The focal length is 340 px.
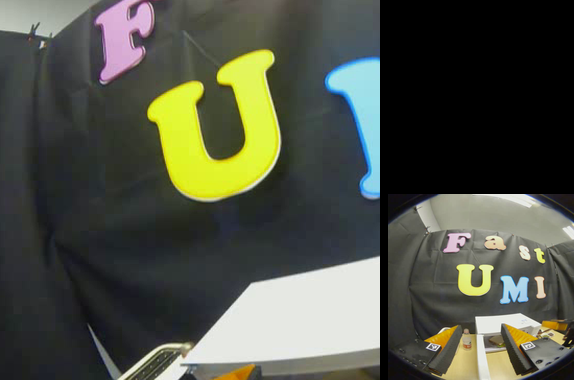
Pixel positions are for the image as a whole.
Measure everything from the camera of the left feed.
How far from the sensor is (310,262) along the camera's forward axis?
0.57 metres

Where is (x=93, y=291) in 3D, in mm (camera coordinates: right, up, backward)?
(-262, -262, -778)

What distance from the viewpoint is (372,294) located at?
13.40 inches

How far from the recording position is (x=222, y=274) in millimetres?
663

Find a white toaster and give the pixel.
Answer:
(146, 374)

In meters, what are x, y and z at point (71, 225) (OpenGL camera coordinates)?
(-0.311, -0.084, -0.806)

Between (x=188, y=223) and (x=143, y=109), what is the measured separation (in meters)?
0.32

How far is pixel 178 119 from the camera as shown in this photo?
707 mm

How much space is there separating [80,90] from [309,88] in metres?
0.62

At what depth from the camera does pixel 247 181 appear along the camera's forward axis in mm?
625

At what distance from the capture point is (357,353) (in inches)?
9.74

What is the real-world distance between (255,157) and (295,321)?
358 millimetres

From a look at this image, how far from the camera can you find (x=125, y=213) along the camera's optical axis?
0.78m

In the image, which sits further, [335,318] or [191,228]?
[191,228]

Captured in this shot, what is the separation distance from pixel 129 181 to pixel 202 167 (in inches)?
8.03

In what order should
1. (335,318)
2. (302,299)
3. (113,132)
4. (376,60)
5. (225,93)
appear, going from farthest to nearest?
(113,132)
(225,93)
(376,60)
(302,299)
(335,318)

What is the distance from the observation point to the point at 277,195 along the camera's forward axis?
598 mm

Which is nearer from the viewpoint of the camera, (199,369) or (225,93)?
(199,369)
